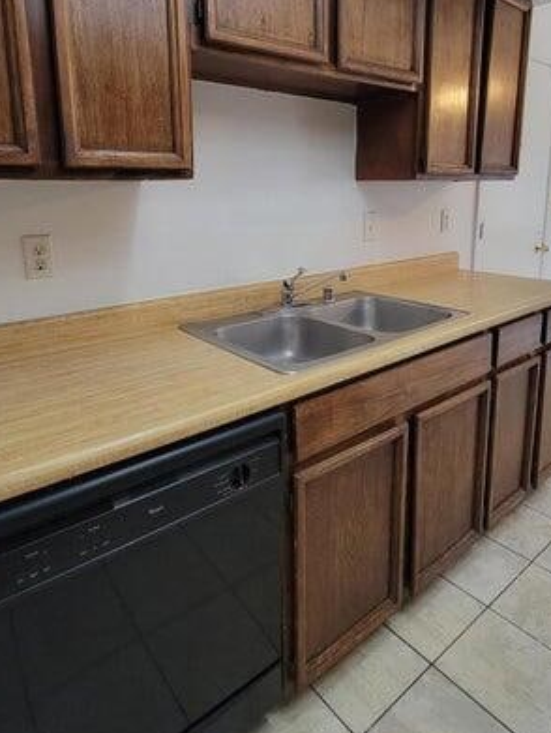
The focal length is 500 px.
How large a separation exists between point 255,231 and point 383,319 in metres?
0.61

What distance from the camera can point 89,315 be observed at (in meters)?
1.45

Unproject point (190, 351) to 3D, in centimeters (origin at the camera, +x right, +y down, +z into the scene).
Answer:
(-23, -5, 138)

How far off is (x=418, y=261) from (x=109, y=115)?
1692 millimetres

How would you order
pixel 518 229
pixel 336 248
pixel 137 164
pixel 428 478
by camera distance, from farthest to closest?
pixel 518 229
pixel 336 248
pixel 428 478
pixel 137 164

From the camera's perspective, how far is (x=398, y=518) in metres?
1.59

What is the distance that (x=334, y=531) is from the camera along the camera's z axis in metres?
1.41

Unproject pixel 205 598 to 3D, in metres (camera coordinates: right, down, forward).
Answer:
(-0.15, 0.47, 1.16)

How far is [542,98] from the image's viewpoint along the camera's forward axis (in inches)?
111

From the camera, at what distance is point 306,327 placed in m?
1.78

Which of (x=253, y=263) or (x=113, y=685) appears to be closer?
(x=113, y=685)

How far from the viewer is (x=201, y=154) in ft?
5.08

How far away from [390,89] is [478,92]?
543mm

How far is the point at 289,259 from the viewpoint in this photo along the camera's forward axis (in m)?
1.90

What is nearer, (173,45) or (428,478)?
(173,45)

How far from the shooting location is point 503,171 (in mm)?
2216

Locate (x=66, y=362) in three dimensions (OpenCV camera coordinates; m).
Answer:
(-0.53, -0.02, 1.30)

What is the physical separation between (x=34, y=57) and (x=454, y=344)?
1.36 metres

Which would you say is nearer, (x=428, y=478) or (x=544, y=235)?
(x=428, y=478)

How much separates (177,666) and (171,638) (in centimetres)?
8

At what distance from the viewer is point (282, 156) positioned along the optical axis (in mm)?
1759

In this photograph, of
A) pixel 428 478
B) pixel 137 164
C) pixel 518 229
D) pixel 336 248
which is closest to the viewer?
pixel 137 164

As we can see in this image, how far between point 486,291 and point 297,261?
80 cm
